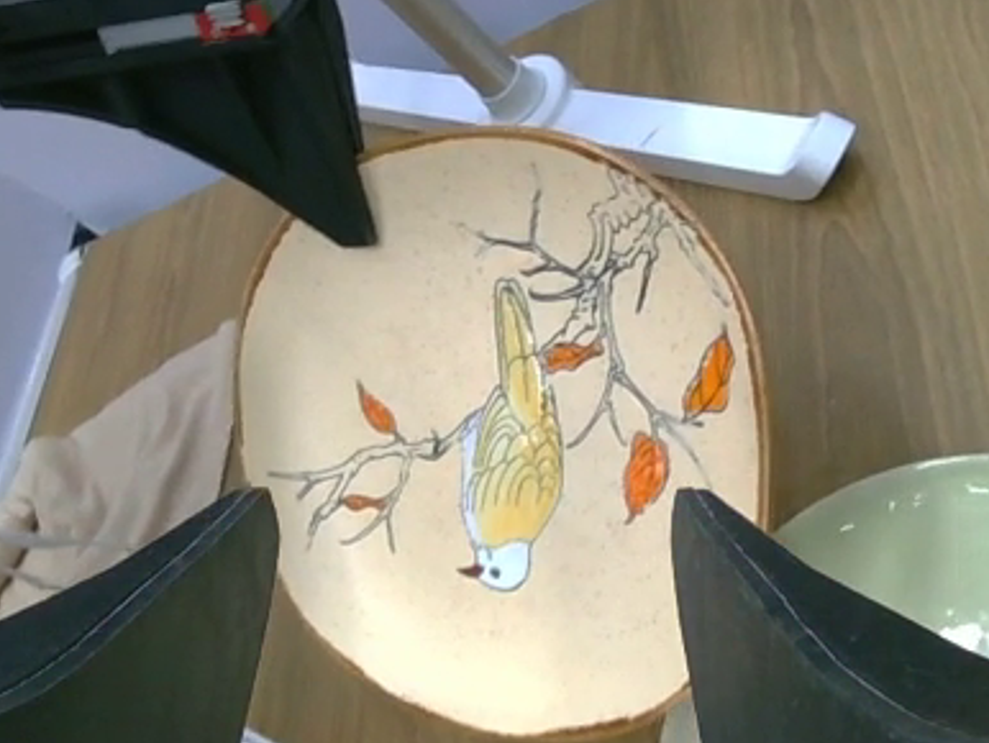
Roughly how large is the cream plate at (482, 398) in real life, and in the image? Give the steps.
Physical span ≈ 19.0 cm
Edges: (502, 134), (502, 734)
Span in the image = 734 - 134 = 600 px
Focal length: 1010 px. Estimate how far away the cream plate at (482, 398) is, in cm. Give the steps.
Depth = focal length * physical span / span in the image = 1010 * 19.0 / 600 = 32.0 cm
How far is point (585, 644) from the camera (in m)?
0.32
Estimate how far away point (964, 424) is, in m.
0.34
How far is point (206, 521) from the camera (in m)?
0.13
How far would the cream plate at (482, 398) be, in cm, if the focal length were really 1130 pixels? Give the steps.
Depth = focal length * physical span / span in the image = 1130 * 19.0 / 600 = 35.8 cm
